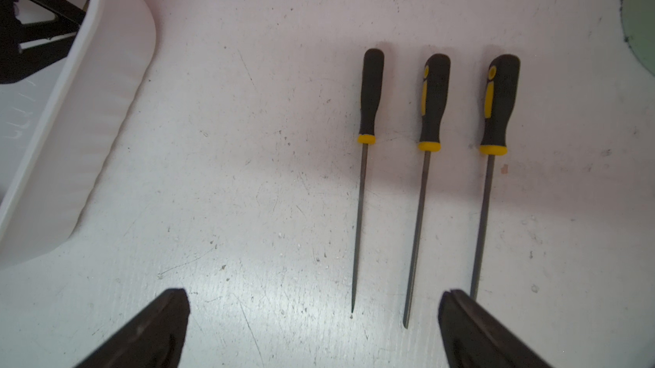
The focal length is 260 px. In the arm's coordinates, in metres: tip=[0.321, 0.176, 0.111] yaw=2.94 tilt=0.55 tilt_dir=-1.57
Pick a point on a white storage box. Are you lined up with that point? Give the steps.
White storage box: at (40, 127)
Going straight down, the gripper lands at: (337, 239)
Error right in the picture ≈ -0.179 m
Error up in the picture ≈ 0.070 m
Picture right, in the arm's axes = (cos(yaw), sin(yaw)) = (cos(2.94), sin(2.94)) = (-0.980, 0.200)
Picture up, in the arm's axes = (-sin(yaw), cos(yaw)) = (-0.200, -0.980)
Move = error right × picture right + error up × picture up = -0.179 × (-0.980, 0.200) + 0.070 × (-0.200, -0.980) = (0.161, -0.104) m
Goal = tip + move = (0.321, 0.176) + (0.161, -0.104) = (0.482, 0.072) m
Distance to move = √(0.161² + (-0.104)²) = 0.192 m
Lined up (within 0.02 m)? 0.192 ≥ 0.02, so no
